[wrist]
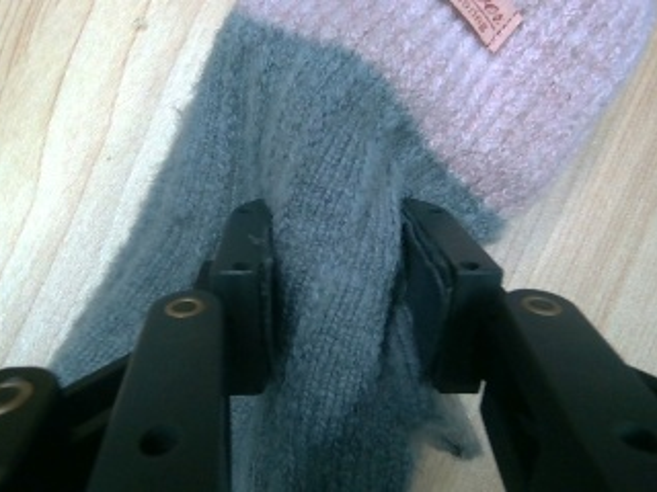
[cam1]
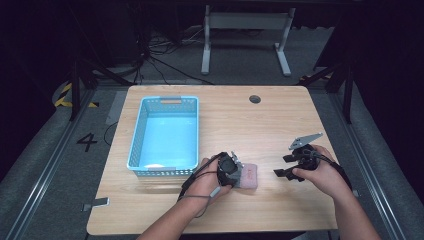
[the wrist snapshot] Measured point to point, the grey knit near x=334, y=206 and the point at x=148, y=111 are 7 cm apart.
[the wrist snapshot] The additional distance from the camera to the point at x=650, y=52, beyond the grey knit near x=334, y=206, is 4 cm.
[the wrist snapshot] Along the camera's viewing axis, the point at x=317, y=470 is 9 cm out.
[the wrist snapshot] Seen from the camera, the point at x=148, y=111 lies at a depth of 12 cm.
